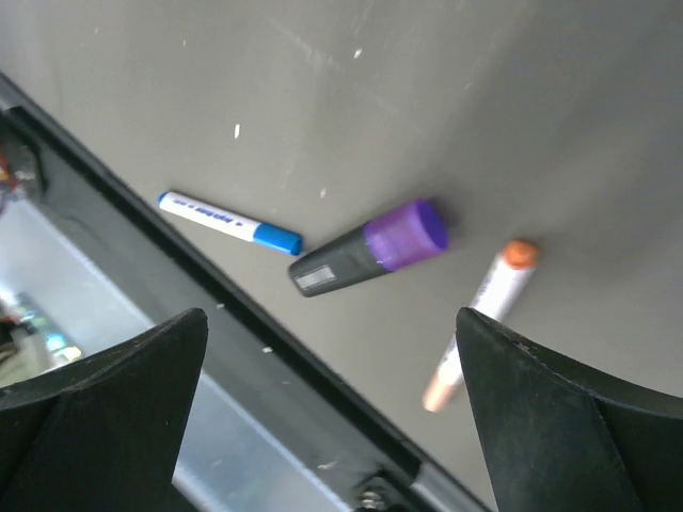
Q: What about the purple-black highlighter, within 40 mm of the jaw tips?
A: No.
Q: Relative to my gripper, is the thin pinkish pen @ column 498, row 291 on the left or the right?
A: right
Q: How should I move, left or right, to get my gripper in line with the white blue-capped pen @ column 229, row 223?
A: left
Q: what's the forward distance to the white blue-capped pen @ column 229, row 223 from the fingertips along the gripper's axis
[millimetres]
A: 106
